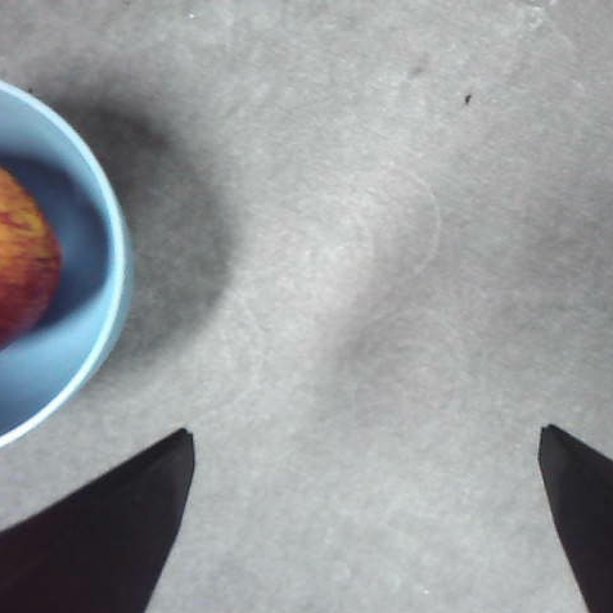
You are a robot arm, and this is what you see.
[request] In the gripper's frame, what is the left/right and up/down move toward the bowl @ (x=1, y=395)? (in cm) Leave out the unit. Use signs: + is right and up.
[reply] (-12.6, -2.8)
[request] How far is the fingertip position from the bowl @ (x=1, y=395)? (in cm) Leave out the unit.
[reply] 14.7
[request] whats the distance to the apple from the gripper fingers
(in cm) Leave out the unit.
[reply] 12.9
